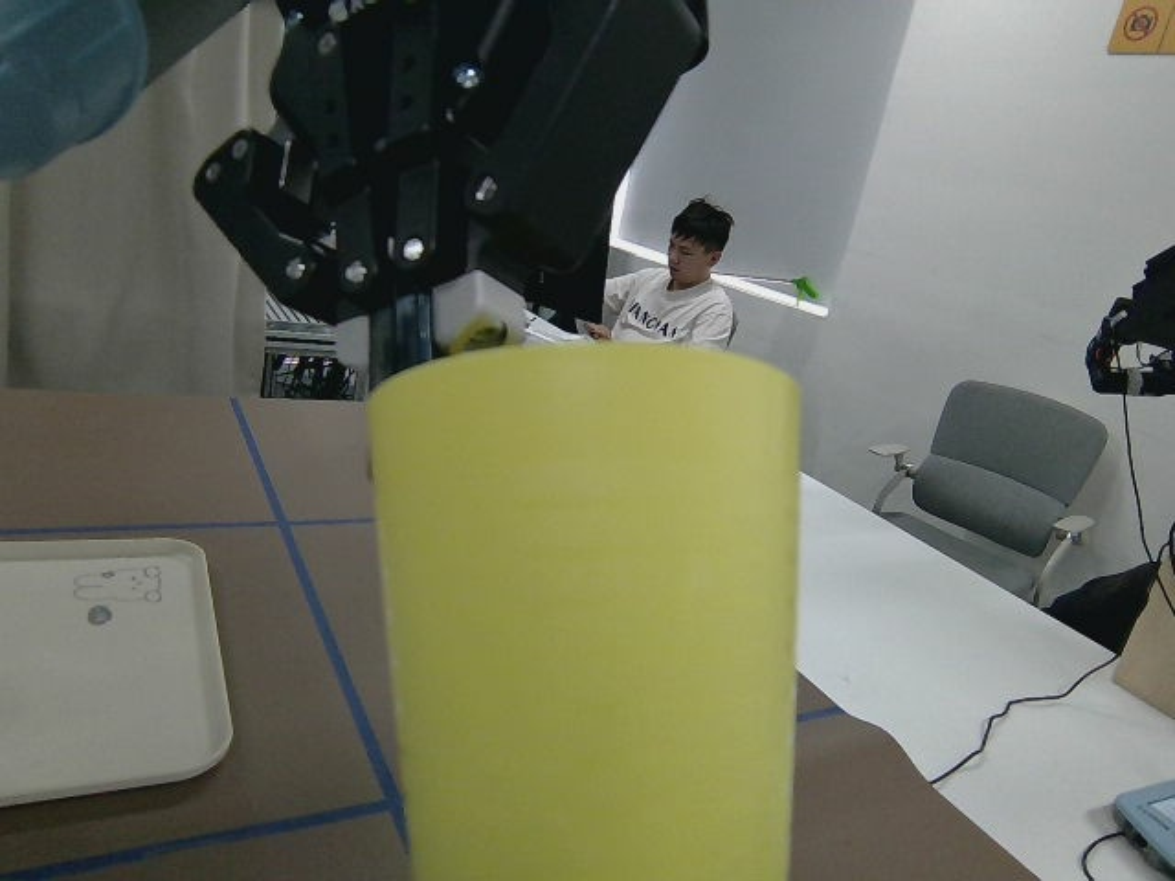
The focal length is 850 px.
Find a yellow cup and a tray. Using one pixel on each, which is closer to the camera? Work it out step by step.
Yellow cup: pixel (584, 503), depth ≈ 12.7 cm
Tray: pixel (112, 674), depth ≈ 59.6 cm
Compare the depths: 12.7 < 59.6
Closer to the camera: yellow cup
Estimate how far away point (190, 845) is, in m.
0.48
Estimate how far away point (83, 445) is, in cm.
94.2
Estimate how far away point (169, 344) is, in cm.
163.2
